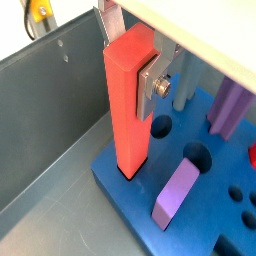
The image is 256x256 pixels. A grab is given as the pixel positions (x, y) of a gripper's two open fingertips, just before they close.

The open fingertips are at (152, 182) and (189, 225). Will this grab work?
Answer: Yes

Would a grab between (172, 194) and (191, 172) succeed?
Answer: No

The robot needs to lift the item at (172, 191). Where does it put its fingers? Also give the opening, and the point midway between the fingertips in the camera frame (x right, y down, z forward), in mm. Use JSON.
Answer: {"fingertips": [[159, 181], [188, 215]], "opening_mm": 43, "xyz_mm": [58, 64, 190]}

